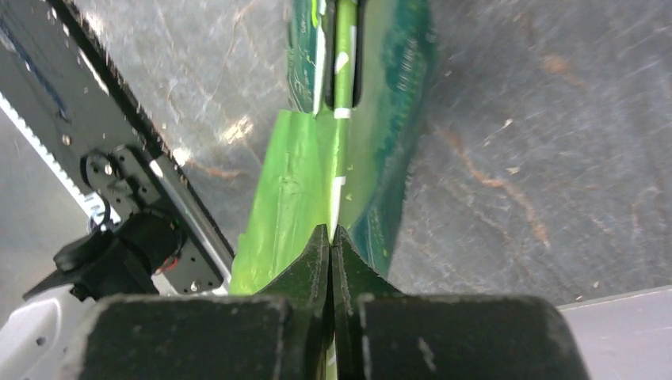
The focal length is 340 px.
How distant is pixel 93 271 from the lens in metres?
0.27

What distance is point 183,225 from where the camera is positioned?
1.317 feet

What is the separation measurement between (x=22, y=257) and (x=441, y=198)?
0.56 m

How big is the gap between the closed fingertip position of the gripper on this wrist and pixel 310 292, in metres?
0.07

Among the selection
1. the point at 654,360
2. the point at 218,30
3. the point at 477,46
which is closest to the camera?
the point at 477,46

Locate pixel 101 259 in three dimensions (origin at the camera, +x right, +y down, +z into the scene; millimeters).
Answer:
(-191, 56, 278)

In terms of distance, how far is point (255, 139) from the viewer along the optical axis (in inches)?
13.57

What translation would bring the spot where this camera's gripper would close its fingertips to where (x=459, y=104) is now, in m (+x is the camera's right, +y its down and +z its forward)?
(0.113, -0.095, 0.154)

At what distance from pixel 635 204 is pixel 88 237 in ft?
1.65

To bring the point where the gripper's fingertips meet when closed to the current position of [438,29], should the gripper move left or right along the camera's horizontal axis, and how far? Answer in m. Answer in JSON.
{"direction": "right", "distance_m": 0.088}

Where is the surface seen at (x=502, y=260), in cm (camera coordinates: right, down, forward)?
(18.2, 7.6, 37.0)

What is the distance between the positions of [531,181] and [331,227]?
0.27m

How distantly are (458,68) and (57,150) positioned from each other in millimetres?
428

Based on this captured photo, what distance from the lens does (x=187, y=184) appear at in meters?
0.40

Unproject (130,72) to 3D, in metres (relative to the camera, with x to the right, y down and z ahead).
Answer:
(-0.200, -0.116, 0.331)

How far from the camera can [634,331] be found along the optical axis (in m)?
0.39

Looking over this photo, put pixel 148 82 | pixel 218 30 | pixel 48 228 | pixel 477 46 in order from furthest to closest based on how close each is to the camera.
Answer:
pixel 48 228
pixel 148 82
pixel 218 30
pixel 477 46

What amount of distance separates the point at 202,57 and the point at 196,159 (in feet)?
0.35

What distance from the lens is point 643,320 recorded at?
1.270 ft

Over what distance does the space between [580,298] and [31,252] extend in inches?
27.29

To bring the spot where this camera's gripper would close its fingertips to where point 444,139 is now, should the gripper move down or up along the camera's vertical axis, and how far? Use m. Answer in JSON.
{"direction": "up", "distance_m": 0.065}

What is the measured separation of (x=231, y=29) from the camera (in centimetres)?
30.1

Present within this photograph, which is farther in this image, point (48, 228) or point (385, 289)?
point (48, 228)

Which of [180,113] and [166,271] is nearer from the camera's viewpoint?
[180,113]

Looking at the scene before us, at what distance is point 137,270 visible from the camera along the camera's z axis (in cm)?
30.8

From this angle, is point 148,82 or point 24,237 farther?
point 24,237

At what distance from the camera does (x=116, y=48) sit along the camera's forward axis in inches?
12.69
